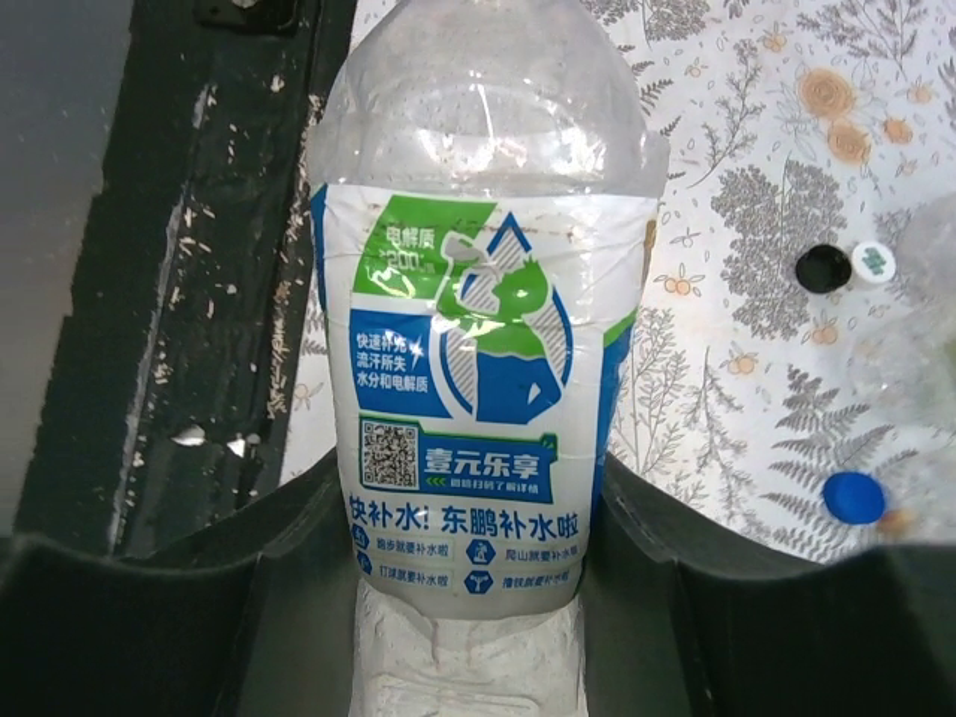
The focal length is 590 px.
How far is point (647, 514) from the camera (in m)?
0.089
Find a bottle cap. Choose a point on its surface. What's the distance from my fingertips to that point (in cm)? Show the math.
Where the fingertips would meet: at (473, 440), depth: about 14.9 cm
Bottle cap: at (855, 496), depth: about 33.2 cm
Forward = object depth - fingertip depth = 33.2 - 14.9 = 18.3 cm
Right of the fingertips: about 21.6 cm
Down from the fingertips: about 5.6 cm
Straight-line distance = sqrt(forward^2 + right^2 + down^2) = sqrt(18.3^2 + 21.6^2 + 5.6^2) = 28.9 cm
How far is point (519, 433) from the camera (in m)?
0.091
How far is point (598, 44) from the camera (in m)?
0.097
